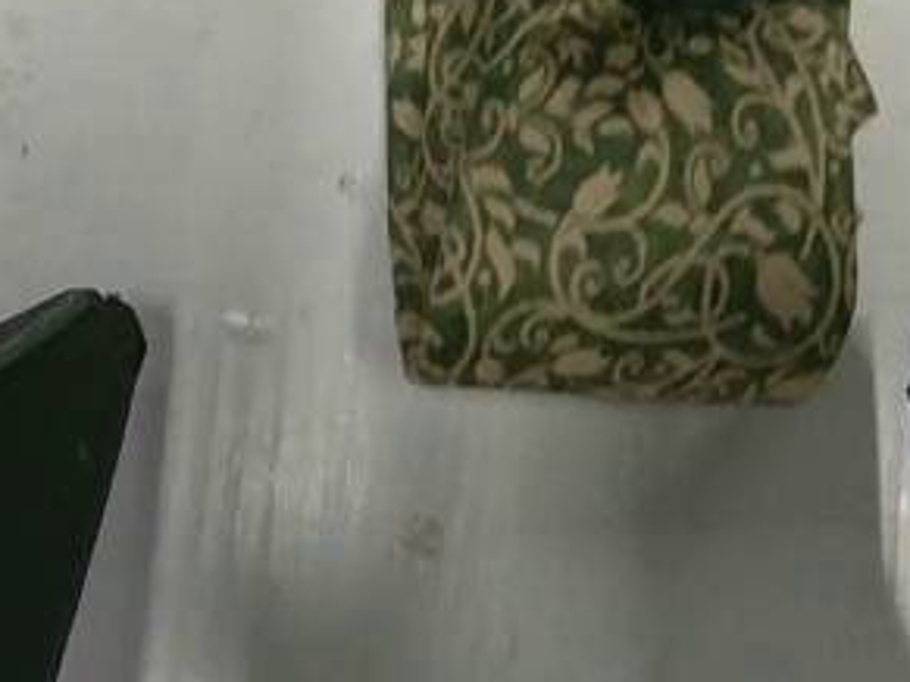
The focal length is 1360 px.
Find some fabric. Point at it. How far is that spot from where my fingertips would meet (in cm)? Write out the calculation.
Where the fingertips would meet: at (515, 330), depth ≈ 14.9 cm
Fabric: at (620, 145), depth ≈ 14.3 cm
Ahead = object depth − fingertip depth = 14.3 − 14.9 = -0.6 cm
Right of the fingertips ≈ 1.1 cm
Down from the fingertips ≈ -2.0 cm
Distance = √(ahead² + right² + down²) = √((-0.6)² + 1.1² + (-2.0)²) = 2.4 cm
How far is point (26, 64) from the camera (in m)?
0.168
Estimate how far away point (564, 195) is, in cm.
14.3
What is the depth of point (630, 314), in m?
0.142
